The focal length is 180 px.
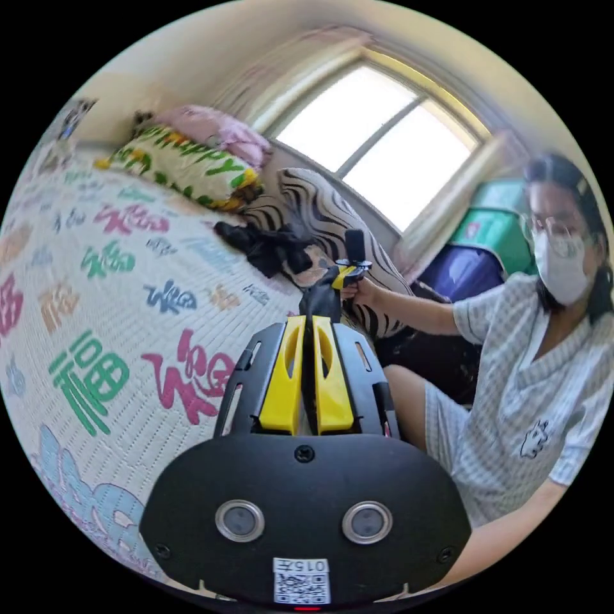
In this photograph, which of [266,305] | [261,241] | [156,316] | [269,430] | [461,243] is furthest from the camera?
[461,243]

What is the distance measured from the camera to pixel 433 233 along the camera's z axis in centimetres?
106.1

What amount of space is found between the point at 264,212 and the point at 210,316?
3.005 ft

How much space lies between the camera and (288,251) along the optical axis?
68.6 cm

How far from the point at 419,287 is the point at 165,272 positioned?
1.221 metres

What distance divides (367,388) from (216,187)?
3.362ft

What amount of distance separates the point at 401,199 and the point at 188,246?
5.667ft

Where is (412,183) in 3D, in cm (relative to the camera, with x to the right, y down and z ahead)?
(94.9, -122.2, 125.0)

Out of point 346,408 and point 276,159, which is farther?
point 276,159

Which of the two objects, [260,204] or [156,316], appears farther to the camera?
[260,204]

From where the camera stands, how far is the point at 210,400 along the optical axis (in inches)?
8.13

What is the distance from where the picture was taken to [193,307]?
0.970ft

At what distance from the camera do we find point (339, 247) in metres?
0.811

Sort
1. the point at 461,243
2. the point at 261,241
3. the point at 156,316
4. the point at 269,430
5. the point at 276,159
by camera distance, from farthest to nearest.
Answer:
the point at 276,159
the point at 461,243
the point at 261,241
the point at 156,316
the point at 269,430

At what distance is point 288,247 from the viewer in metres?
0.676

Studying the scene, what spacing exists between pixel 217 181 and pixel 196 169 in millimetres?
153

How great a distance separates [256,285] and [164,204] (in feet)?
1.743

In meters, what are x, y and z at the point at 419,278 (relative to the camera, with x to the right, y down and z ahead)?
(0.785, -0.259, 1.146)

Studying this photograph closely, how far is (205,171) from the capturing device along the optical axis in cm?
64.3

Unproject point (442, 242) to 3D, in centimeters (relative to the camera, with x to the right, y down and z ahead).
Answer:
(94.5, -51.5, 101.7)

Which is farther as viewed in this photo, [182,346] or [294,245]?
[294,245]

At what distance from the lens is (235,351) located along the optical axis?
0.974 ft

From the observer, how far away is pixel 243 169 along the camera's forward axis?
0.752m
